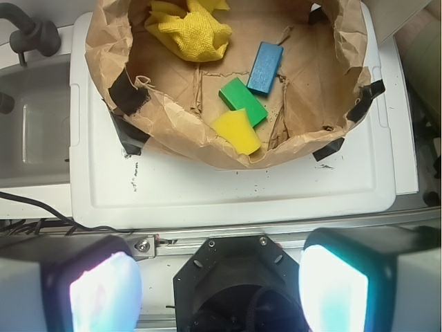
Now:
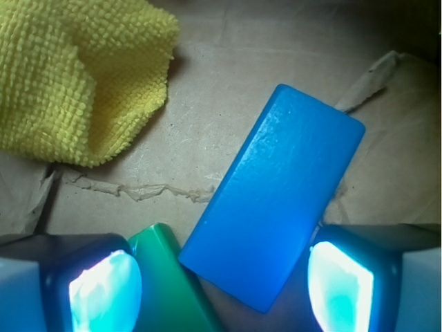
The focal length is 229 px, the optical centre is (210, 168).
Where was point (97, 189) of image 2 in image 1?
[213, 75]
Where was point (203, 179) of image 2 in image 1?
[242, 68]
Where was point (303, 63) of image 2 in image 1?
[265, 32]
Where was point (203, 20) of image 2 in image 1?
[234, 22]
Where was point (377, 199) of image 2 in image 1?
[289, 66]
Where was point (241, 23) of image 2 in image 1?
[245, 21]
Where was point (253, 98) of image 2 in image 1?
[252, 44]
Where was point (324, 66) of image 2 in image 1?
[271, 32]
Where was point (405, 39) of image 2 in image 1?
[295, 19]
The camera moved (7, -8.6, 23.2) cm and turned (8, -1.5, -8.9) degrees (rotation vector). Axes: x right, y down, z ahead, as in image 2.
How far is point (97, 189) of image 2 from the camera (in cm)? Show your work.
Same point in image 1: (213, 75)
Lens distortion: small
Corrected for the turn = (213, 75) rotated by (-8, 1.5, 8.9) degrees = (230, 112)
Disparity in x = 230 - 97 = 133 px
Pixels from centre = 230 - 210 = 20 px
Depth = (focal length * move right - pixels from centre * move ahead) / disparity = (229 * 7 - 20 * 23.2) / 133 = (1603 - 464) / 133 = 1139 / 133 = 8.6 cm
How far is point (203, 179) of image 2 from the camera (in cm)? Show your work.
Same point in image 1: (242, 68)
Lens distortion: small
Corrected for the turn = (242, 68) rotated by (-8, 1.5, 8.9) degrees = (259, 110)
Disparity in y = 110 - 179 = -69 px
Pixels from centre = 110 - 168 = -58 px
Depth = (focal length * move down - pixels from centre * move ahead) / disparity = (229 * (-8.6) - (-58) * 23.2) / (-69) = (-1969.4 - (-1345.6)) / (-69) = -623.8 / (-69) = 9.0 cm
